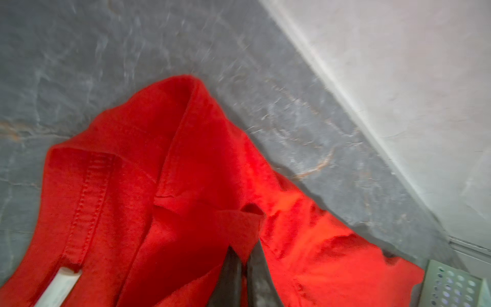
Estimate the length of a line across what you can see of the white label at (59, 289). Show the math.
True size ≈ 1.1 cm
Edges: (50, 283), (67, 295)
Size in pixels = sqrt((67 - 50)^2 + (295 - 283)^2) = 21 px
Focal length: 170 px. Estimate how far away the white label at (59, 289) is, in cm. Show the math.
Distance from the camera = focal length * true size / size in pixels = 170 * 1.1 / 21 = 8.9 cm
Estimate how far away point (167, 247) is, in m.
0.123
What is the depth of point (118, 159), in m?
0.105
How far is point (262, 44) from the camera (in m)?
0.161
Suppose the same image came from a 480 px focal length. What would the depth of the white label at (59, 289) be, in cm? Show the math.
Distance from the camera = focal length * true size / size in pixels = 480 * 1.1 / 21 = 25.1 cm
